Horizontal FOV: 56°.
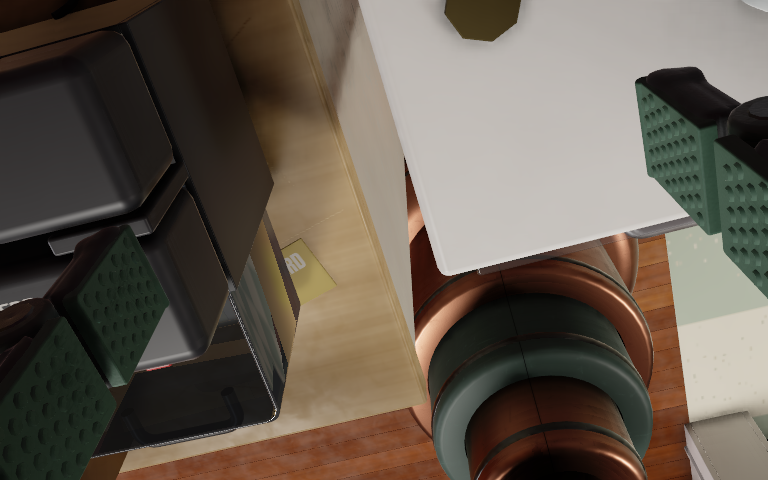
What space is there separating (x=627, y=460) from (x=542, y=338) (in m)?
0.175

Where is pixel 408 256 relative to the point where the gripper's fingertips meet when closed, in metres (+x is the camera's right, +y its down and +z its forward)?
(0.029, 0.026, 0.693)

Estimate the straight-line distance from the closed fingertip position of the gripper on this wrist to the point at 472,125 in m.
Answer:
0.202

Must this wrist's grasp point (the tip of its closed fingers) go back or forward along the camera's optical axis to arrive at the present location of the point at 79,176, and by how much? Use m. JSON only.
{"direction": "forward", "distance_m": 0.150}

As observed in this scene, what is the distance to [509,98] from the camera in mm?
355

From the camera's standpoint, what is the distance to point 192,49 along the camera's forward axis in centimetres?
44.8

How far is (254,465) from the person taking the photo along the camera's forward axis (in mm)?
1792

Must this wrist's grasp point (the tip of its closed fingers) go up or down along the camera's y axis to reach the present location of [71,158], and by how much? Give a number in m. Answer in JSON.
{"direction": "up", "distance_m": 0.029}

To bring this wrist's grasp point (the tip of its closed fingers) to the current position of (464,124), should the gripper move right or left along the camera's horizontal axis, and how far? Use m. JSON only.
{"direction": "right", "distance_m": 0.040}

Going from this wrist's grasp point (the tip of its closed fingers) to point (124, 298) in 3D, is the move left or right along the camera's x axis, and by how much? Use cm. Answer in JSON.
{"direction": "left", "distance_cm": 6.0}

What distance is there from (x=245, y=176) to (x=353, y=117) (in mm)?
222

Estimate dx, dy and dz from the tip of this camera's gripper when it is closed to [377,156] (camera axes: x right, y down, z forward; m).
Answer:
(-0.008, -0.086, 0.642)

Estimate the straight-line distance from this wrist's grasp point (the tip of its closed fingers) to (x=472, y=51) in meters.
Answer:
0.197

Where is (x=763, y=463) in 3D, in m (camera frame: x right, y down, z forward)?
(0.819, 0.483, 1.570)

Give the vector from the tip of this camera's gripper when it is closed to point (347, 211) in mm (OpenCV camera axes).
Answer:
(-30, -16, 423)

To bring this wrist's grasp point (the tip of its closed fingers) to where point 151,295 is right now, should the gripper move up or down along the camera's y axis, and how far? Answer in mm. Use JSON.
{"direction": "down", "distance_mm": 21}

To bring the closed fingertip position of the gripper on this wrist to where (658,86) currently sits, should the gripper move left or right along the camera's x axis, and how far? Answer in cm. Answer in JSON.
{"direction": "right", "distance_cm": 5.8}

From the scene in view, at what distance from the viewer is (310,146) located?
56.7 centimetres

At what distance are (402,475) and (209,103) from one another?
151.4 centimetres

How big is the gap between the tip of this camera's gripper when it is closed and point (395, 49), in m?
0.193
